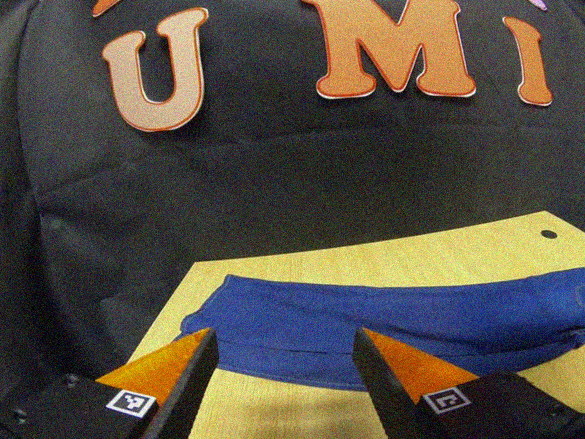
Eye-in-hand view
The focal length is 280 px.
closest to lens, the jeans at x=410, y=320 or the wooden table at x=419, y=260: the jeans
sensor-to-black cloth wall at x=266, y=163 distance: 60 cm
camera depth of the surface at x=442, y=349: 32 cm
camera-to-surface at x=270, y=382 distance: 34 cm
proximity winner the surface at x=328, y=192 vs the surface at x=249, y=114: the surface at x=249, y=114
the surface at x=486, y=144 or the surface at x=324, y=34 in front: the surface at x=324, y=34
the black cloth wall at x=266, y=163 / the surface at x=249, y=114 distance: 13 cm
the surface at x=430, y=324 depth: 38 cm
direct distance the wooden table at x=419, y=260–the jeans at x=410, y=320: 23 cm
